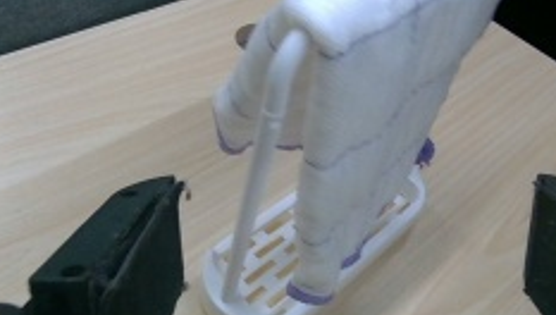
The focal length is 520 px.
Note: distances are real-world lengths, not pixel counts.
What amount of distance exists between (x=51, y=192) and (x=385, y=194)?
8.01 inches

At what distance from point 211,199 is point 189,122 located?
7.0 centimetres

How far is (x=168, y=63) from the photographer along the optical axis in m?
0.422

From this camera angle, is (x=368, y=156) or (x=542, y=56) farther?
(x=542, y=56)

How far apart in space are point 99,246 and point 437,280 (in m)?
0.289

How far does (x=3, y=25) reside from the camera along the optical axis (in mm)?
1376

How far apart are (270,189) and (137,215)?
271mm

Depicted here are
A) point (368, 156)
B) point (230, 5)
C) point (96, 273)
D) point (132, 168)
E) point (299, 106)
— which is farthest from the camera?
point (230, 5)

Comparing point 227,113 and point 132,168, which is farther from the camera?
point 132,168

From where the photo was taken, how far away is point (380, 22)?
15.8 centimetres

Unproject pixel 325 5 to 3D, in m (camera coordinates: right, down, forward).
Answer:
(0.014, -0.044, 0.149)

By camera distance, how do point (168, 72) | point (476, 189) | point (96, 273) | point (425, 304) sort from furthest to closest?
point (168, 72) > point (476, 189) > point (425, 304) > point (96, 273)

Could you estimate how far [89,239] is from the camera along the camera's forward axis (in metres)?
0.076

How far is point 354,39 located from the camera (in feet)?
0.503

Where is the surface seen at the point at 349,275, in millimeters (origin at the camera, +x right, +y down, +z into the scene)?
(42, 69, 298)

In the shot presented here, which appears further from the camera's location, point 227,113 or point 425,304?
point 425,304

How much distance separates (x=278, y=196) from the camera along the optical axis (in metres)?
0.349

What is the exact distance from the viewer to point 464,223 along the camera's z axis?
1.178ft

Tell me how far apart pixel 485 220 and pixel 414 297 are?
0.093m

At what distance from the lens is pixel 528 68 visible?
50.6cm

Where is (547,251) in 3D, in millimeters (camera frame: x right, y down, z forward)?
(47, 16, 86)

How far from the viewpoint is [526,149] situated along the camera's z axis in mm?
423

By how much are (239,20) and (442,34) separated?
30.8 centimetres
